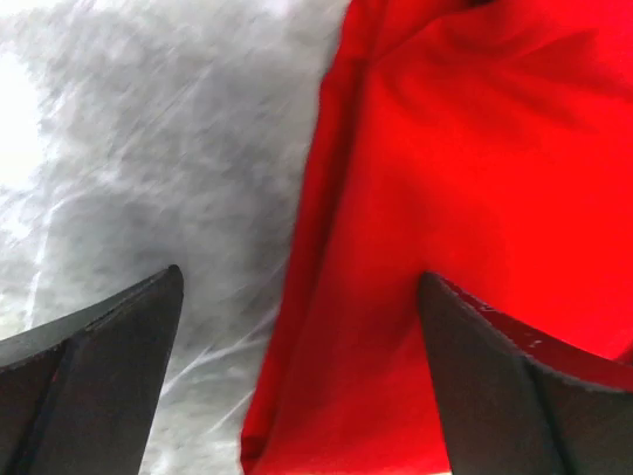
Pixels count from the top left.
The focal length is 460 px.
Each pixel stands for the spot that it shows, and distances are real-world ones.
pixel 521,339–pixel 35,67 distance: 13.1 cm.
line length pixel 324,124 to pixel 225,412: 12.1 cm.
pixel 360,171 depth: 14.1 cm.
